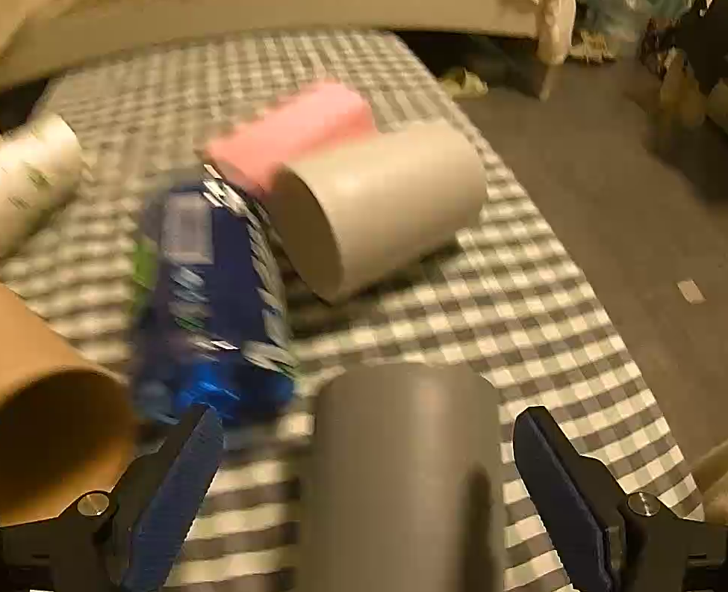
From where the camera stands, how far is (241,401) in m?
0.164

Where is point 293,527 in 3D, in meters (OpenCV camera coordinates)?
(-0.029, 0.095, 0.170)

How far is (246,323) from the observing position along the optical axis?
15.6cm

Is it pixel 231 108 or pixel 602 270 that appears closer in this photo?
pixel 231 108

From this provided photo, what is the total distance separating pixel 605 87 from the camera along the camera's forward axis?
1.680 metres

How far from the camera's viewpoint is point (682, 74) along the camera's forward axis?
4.147 feet

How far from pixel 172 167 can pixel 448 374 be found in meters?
0.249

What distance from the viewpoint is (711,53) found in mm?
952

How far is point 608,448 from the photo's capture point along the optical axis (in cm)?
19.8

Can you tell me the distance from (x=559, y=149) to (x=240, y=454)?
4.528 feet

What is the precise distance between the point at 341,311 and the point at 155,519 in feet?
0.569

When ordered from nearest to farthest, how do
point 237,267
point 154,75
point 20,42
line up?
point 237,267, point 154,75, point 20,42

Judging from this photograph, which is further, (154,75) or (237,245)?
(154,75)

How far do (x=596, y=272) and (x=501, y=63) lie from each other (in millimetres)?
978

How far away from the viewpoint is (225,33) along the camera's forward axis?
102.4cm

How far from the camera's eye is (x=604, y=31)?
6.435ft

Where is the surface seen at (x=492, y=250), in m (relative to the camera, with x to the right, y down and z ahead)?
(0.078, -0.028, 0.272)

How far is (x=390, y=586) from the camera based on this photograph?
4.14 inches

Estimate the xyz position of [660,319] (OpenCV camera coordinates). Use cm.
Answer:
(68.3, 5.6, 90.2)

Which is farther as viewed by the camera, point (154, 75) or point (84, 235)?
point (154, 75)

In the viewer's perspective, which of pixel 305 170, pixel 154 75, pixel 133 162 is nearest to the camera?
pixel 305 170

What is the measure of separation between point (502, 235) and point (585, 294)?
0.065 m
